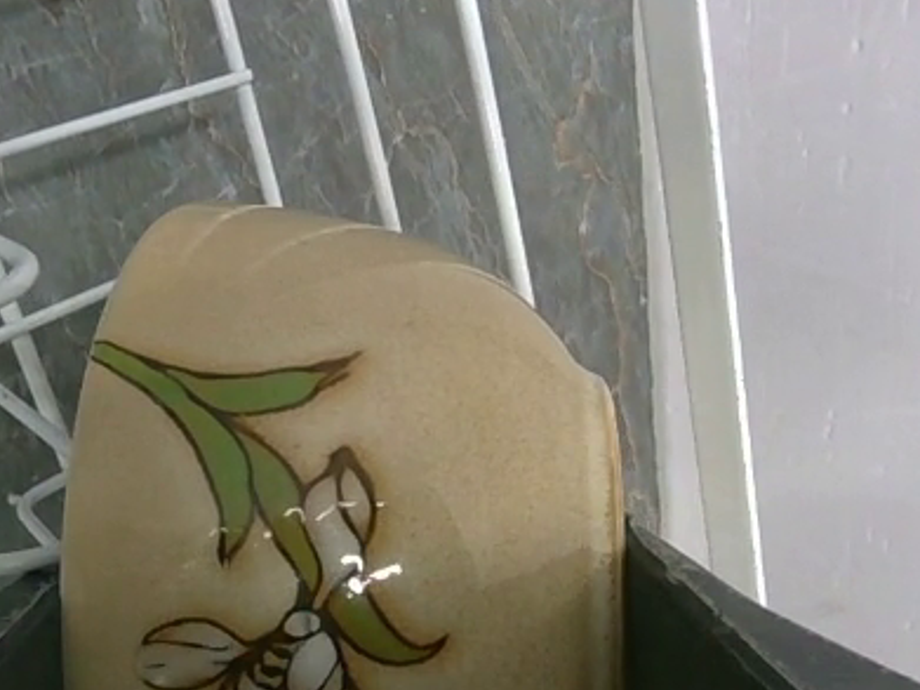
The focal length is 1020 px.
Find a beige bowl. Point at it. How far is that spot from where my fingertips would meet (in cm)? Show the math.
Where the fingertips would meet: pixel (369, 544), depth ≈ 15.0 cm
Beige bowl: pixel (340, 561), depth ≈ 11.4 cm
Forward = object depth - fingertip depth = 11.4 - 15.0 = -3.6 cm
Right of the fingertips ≈ -0.3 cm
Down from the fingertips ≈ -0.2 cm
Total distance = √(forward² + right² + down²) = √((-3.6)² + (-0.3)² + (-0.2)²) = 3.6 cm
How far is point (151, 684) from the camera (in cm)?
11.2
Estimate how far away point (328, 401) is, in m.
0.118
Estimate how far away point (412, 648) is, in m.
0.115
